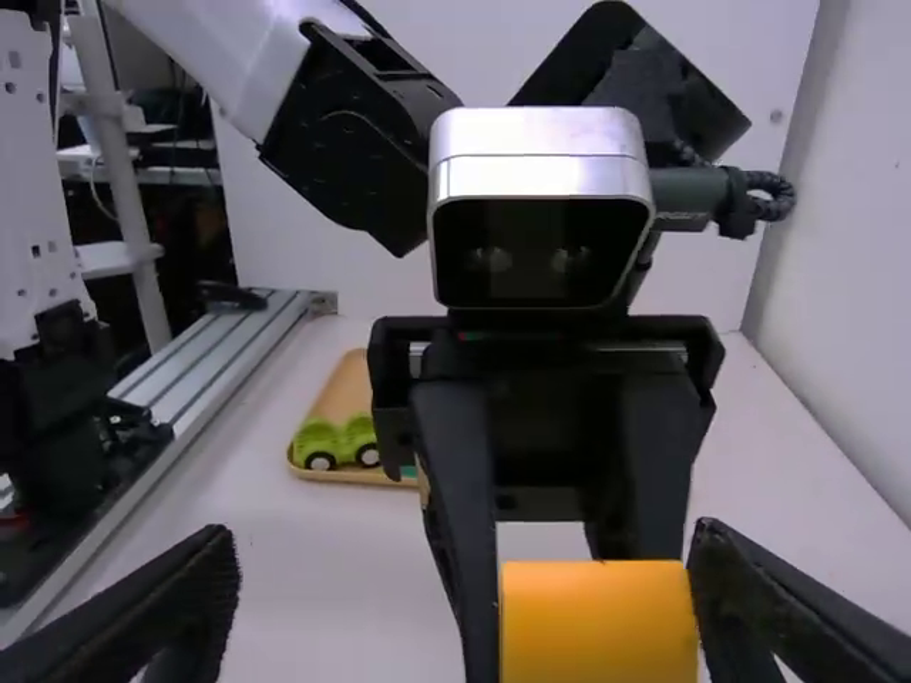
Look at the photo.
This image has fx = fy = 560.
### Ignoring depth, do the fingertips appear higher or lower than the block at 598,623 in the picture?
higher

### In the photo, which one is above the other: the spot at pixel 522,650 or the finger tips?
the finger tips

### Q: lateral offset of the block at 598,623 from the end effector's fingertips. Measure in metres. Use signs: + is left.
-0.021

